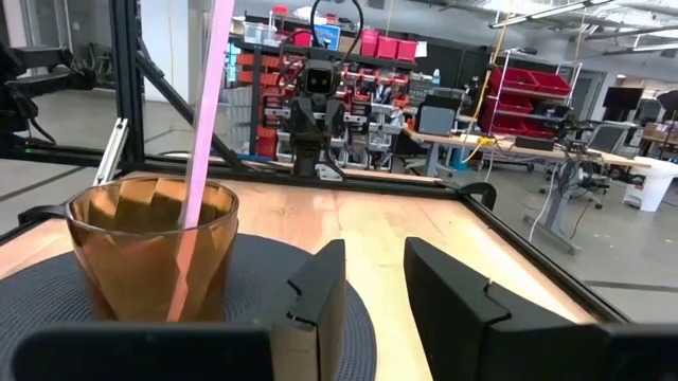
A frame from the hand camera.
From the camera, how far is point (x=37, y=239), in cm? Reply in plain English.
The z-distance from the camera to point (x=37, y=239) is 42.5 centimetres.
Say which is more distant from the camera: point (x=29, y=111) or point (x=101, y=274). Reply in plain English.
Of point (x=29, y=111) and point (x=101, y=274), the one farther from the camera is point (x=29, y=111).
hey which is further back, point (x=629, y=78) or point (x=417, y=300)
Reply in plain English.
Comparing point (x=417, y=300) and point (x=629, y=78), the more distant object is point (x=629, y=78).
how far away is point (x=239, y=127) from the camera in this shot
[cm] Reply in plain English.
The estimated depth of point (x=239, y=127) from the camera is 283.4 centimetres.
Give me the depth of point (x=380, y=35). [cm] Reply in plain English.
In this image, the depth of point (x=380, y=35) is roughly 219.5 centimetres.
How long would a straight line from point (x=101, y=274) to point (x=37, y=239) be, in cm? Reply in plain English.
Between point (x=101, y=274) and point (x=37, y=239), the distance is 35.9 centimetres.
